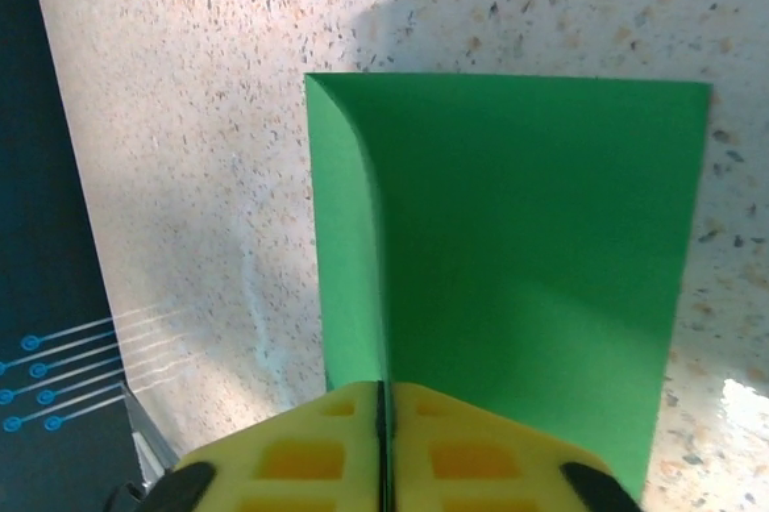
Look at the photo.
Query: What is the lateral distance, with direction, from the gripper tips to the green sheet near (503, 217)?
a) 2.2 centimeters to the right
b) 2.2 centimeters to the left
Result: a
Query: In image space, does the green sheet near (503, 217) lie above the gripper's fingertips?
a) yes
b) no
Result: a
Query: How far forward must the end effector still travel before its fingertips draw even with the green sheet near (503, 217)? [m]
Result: 0.017 meters
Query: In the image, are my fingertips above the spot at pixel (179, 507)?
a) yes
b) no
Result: a
